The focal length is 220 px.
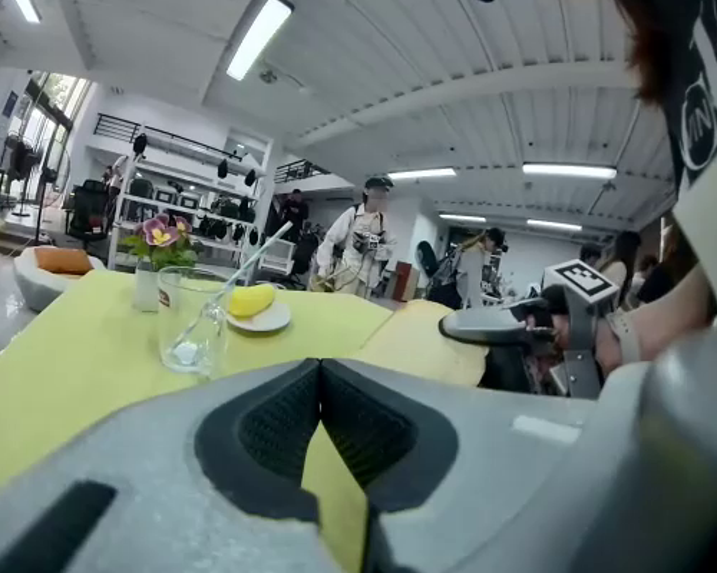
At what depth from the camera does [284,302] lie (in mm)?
497

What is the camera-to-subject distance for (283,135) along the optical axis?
10.481 ft

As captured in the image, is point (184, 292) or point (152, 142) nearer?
point (184, 292)

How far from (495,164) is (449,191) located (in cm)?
165.0

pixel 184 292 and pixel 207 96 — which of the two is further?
pixel 207 96

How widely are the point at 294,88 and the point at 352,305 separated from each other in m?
3.087

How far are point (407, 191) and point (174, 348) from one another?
5.582 m

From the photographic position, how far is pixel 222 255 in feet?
12.361

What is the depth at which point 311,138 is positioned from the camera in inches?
125.04

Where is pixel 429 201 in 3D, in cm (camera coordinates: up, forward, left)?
(209.3, 517.8, -183.9)

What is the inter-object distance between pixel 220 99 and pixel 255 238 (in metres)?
2.427

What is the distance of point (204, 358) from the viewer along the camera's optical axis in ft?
0.636

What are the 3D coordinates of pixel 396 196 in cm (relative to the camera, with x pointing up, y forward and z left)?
(227.2, 530.3, -102.8)

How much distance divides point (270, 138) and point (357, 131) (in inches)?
61.78

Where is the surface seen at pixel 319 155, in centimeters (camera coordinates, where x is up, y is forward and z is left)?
(277.1, 400.3, 76.7)

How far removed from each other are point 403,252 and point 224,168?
13.741ft

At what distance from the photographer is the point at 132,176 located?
1.628 m

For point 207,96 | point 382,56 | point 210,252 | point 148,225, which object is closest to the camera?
point 148,225

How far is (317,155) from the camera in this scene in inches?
156.98

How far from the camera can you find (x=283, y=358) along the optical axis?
0.280m

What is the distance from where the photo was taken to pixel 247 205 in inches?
109.38

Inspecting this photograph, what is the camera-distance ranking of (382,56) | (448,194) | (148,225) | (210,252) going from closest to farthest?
(148,225) < (382,56) < (210,252) < (448,194)

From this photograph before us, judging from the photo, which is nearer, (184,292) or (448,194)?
(184,292)
